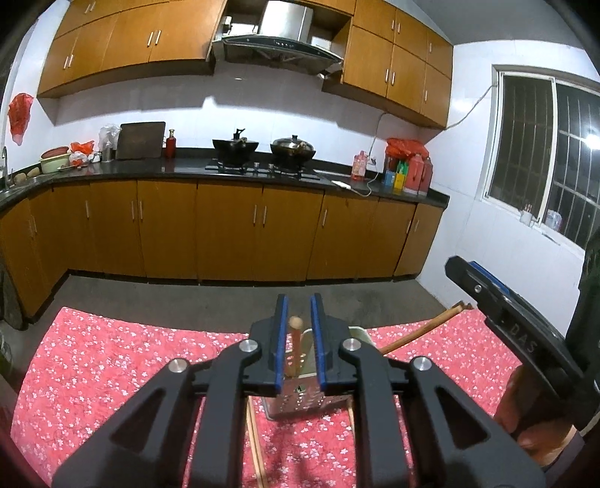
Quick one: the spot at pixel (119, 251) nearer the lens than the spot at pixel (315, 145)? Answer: yes
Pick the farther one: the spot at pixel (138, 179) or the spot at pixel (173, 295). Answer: spot at pixel (173, 295)
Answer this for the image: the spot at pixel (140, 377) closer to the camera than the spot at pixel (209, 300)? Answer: yes
